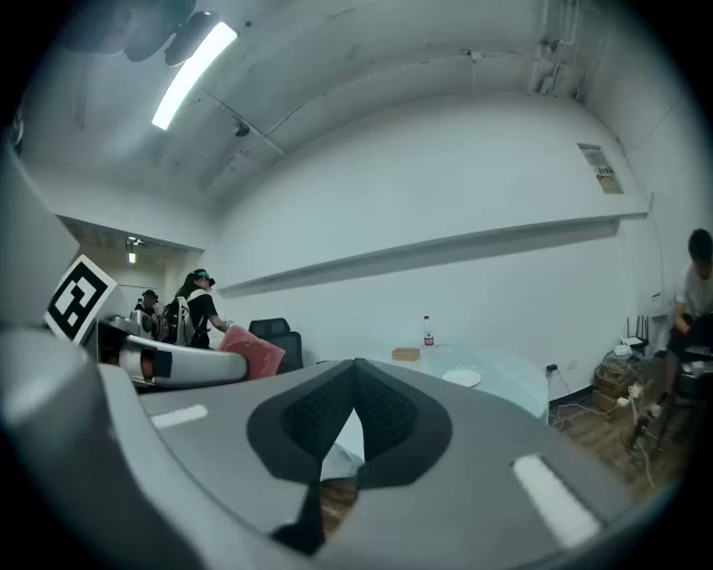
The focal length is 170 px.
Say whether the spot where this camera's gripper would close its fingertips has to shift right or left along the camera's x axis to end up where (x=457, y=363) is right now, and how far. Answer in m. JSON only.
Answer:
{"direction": "right", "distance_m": 0.518}

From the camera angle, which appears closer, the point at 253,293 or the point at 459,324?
the point at 459,324

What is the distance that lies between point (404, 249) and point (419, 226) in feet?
0.736

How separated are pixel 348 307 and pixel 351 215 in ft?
2.624

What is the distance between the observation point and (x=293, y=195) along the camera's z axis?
65.62 inches

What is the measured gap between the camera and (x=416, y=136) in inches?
46.97

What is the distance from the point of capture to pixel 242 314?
209.5cm

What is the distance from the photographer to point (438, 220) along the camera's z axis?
109.7cm

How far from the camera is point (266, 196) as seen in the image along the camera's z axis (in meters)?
1.868

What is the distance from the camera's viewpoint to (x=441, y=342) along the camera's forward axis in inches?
45.58

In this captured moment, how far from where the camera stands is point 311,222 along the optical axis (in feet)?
5.005

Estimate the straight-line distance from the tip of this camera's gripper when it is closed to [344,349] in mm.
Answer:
1460

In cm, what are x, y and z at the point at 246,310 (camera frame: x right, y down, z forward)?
(-151.0, 38.8, 205.6)

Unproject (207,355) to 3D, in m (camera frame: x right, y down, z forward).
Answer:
(-0.120, 0.060, 0.103)

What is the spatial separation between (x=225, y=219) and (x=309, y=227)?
1951mm

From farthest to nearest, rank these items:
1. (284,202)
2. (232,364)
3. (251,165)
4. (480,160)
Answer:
(251,165), (284,202), (480,160), (232,364)

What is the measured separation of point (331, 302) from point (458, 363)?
113.0 centimetres

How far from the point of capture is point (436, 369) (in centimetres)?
73.3

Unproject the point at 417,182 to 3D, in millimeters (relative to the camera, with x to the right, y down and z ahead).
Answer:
(474, -787, 1172)

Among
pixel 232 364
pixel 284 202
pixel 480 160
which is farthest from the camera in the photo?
pixel 284 202

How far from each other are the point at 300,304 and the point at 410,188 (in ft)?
4.854

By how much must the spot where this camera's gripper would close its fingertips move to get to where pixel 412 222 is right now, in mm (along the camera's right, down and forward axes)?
(417, -493, 1061)

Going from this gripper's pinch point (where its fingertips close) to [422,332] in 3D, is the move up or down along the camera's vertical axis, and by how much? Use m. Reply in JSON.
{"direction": "down", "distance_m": 0.337}

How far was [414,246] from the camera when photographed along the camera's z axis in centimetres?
122.4

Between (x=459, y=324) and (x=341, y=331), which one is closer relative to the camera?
(x=459, y=324)

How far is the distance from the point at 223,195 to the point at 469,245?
361.2cm
